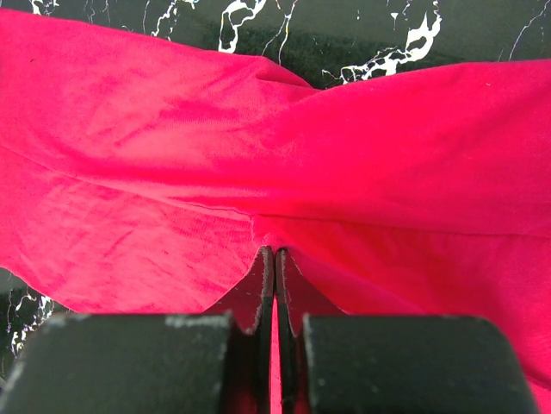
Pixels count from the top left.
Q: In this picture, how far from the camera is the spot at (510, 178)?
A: 184 mm
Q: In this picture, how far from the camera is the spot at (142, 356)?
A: 32 mm
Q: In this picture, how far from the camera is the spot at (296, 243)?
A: 244 mm
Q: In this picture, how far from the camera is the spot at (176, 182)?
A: 271 mm
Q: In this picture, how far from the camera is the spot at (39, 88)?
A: 341 mm
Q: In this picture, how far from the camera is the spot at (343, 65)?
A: 221 mm
